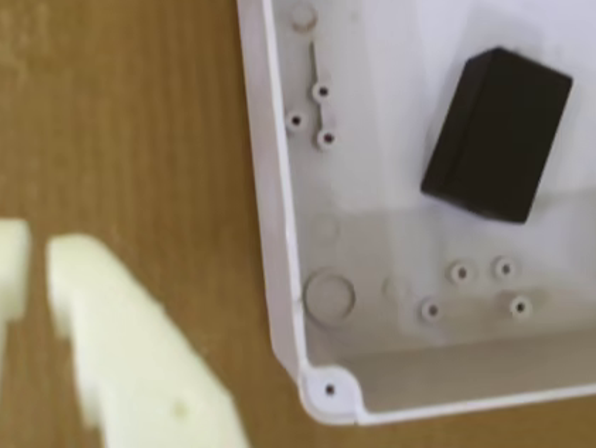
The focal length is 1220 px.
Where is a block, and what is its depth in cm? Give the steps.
Position in the image: (497, 135)
Opposite edges: (470, 211), (524, 57)
Size in pixels = sqrt((524 - 470)^2 + (211 - 57)^2) = 163 px
Real size ≈ 3.7 cm
Depth = focal length * real size / size in pixels = 1220 * 3.7 / 163 = 27.7 cm
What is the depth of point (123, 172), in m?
0.292
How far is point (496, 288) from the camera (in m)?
0.291
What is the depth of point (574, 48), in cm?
29.9
